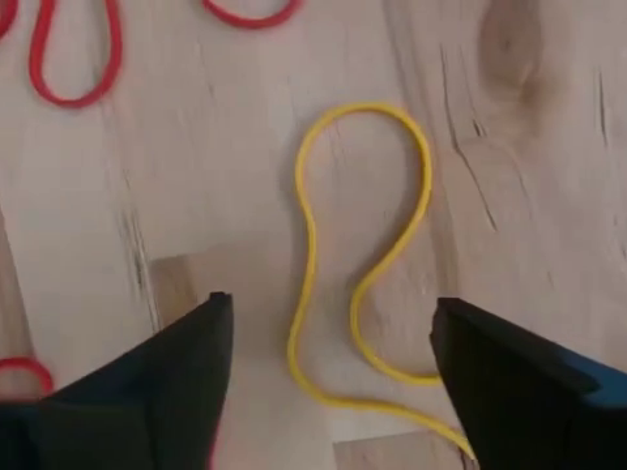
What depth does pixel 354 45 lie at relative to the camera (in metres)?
0.11

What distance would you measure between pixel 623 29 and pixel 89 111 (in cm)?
14.5

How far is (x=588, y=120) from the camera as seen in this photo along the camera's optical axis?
11.1 cm

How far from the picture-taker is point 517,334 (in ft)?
0.27

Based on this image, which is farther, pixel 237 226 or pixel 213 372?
pixel 237 226

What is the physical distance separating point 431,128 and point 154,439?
0.316ft

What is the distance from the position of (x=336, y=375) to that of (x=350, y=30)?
0.10 metres

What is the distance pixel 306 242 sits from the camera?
0.393ft

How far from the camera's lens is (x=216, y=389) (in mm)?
87

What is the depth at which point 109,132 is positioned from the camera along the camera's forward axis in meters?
0.12

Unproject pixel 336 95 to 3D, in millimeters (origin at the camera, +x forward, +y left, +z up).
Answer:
(116, -6, 38)

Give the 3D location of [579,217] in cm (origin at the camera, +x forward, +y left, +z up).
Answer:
(11.4, -7.0, 0.5)

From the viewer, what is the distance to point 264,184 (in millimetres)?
119

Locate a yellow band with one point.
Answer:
(362, 261)

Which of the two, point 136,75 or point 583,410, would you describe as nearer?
point 583,410

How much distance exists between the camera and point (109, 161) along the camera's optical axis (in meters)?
0.12

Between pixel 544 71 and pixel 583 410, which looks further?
pixel 544 71
